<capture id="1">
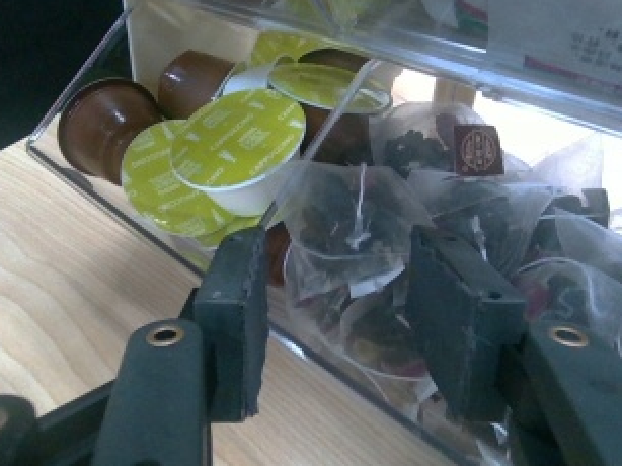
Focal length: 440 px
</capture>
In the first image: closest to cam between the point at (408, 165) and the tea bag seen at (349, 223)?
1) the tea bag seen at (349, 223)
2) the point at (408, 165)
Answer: 1
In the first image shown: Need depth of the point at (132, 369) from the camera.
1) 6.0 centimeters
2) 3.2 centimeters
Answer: 1
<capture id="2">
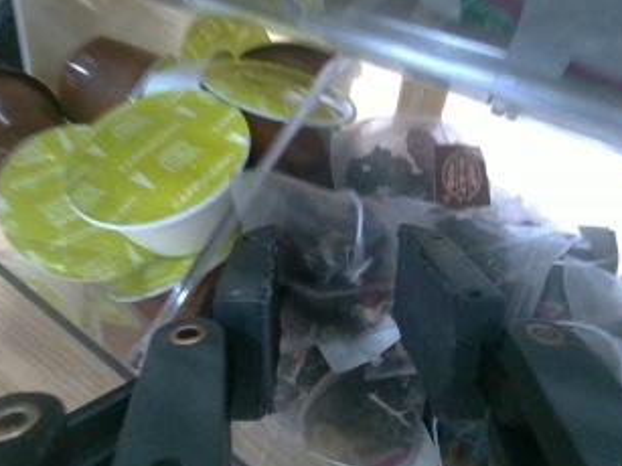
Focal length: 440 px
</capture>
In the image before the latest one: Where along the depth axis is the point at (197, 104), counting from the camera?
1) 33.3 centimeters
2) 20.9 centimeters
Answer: 2
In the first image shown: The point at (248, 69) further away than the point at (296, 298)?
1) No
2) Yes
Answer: 2
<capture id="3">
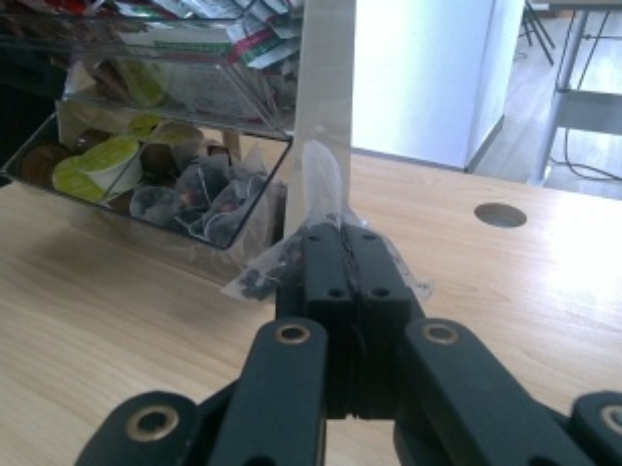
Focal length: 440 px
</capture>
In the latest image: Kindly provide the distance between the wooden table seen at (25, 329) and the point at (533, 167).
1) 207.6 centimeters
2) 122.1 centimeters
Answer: 1
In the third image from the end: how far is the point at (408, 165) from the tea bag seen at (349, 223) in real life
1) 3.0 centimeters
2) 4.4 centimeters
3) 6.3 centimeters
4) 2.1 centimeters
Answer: 2
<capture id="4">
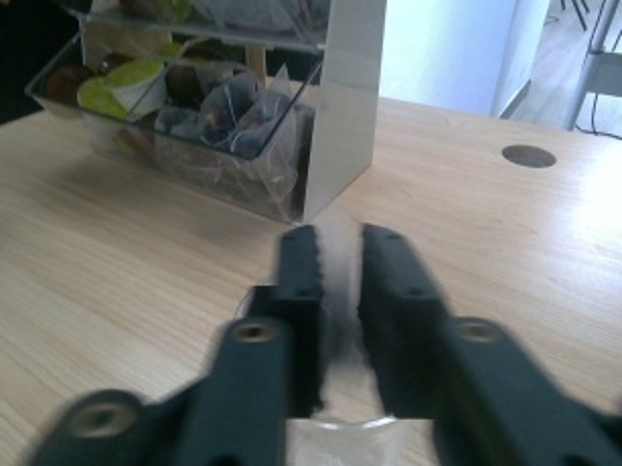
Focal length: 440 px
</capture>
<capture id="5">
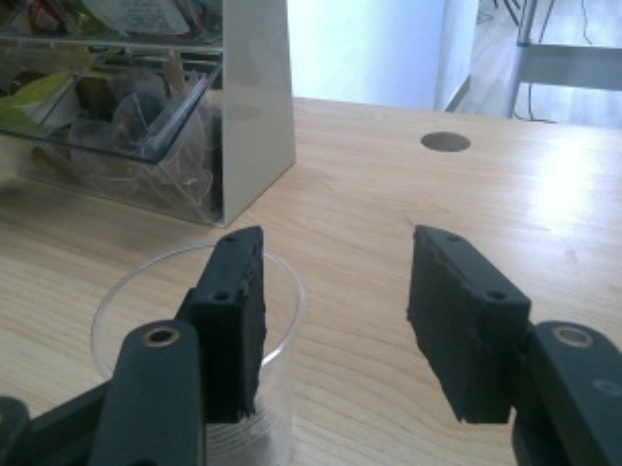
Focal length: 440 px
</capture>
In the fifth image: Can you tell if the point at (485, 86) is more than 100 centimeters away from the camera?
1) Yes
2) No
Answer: 1
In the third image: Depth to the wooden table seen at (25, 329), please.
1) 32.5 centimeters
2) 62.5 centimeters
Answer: 1
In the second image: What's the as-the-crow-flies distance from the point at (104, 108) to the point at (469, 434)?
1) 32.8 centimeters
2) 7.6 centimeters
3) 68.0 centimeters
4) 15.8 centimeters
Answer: 4
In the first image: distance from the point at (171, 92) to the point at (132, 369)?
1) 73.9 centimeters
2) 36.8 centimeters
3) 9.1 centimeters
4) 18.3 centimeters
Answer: 4
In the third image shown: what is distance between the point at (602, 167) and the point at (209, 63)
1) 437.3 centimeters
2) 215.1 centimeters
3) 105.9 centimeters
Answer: 2
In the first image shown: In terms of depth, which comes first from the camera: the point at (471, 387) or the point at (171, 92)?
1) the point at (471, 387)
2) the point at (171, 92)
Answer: 1
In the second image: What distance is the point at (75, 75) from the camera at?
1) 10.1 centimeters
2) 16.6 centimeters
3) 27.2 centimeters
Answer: 2
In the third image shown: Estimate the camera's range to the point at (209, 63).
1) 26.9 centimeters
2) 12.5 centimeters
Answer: 1
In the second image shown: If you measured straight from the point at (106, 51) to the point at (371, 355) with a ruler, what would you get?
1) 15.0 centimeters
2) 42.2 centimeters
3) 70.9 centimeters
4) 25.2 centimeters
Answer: 1
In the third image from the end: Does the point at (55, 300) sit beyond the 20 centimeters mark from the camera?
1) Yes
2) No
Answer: 1
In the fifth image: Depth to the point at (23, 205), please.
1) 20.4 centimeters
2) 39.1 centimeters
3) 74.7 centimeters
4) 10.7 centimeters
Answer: 2
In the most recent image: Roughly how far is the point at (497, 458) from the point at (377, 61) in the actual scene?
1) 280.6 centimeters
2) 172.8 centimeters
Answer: 2
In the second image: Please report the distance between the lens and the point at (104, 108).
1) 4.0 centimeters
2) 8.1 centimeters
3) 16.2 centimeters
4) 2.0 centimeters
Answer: 3
